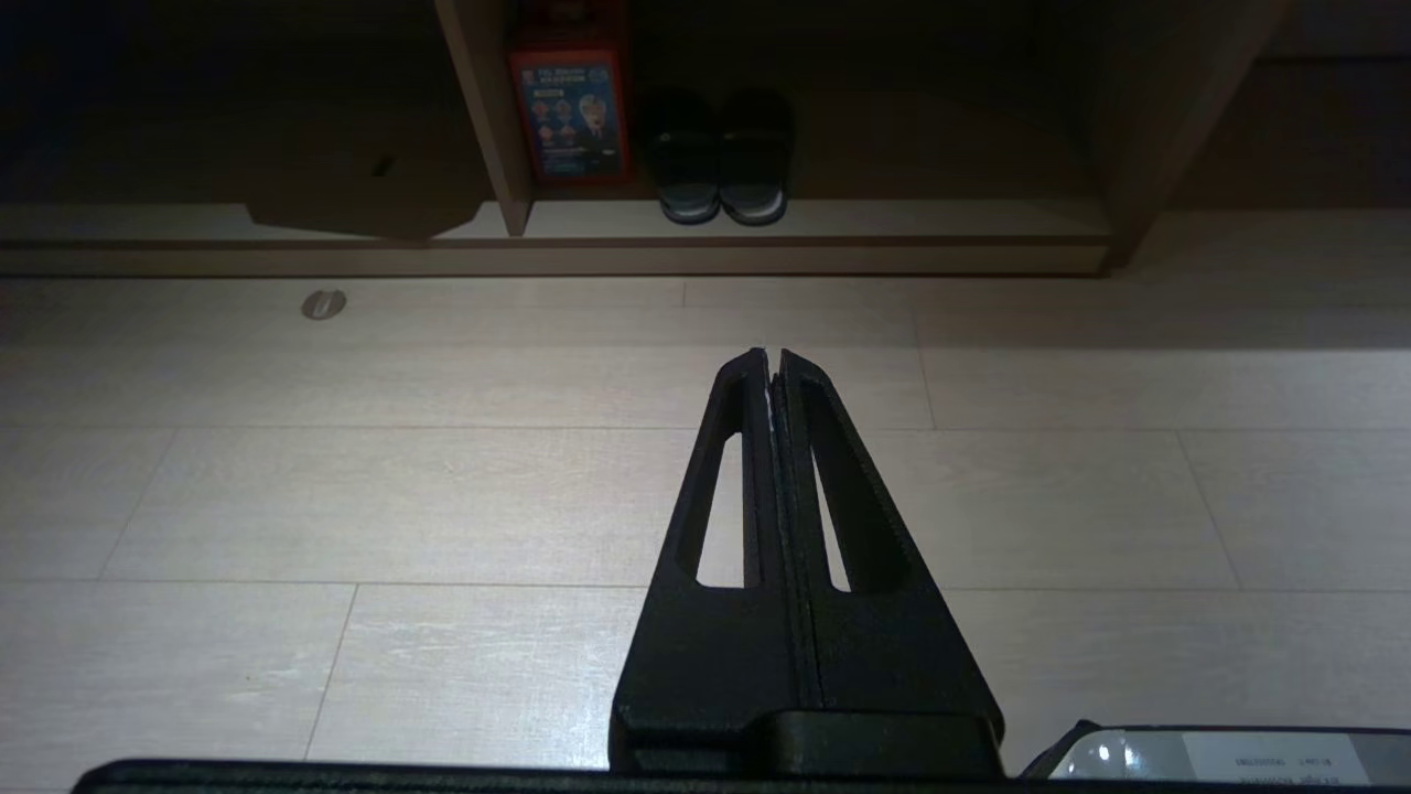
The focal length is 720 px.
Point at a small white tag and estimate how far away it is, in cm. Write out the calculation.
Position in the image: (1291, 759)
Edge pixels: (1189, 756), (1358, 759)
Apparent span = √((1358 − 1189)² + (759 − 756)²) = 169 px
True span ≈ 9.7 cm
Depth = focal length × true span ÷ apparent span = 720 × 9.7 ÷ 169 = 41.3 cm
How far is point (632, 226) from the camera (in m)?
0.95
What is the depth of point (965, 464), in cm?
82.3
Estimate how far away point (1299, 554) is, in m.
0.75
